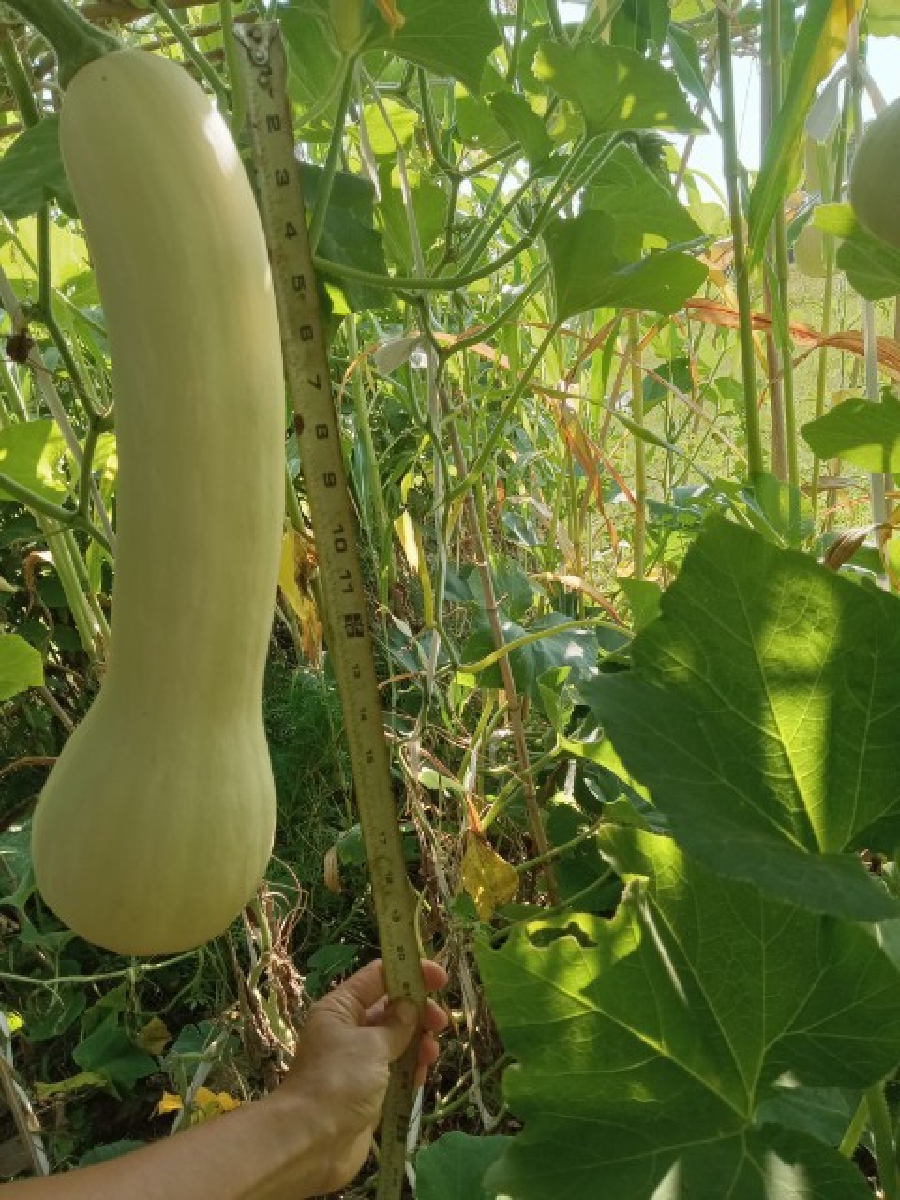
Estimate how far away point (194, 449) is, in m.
0.429
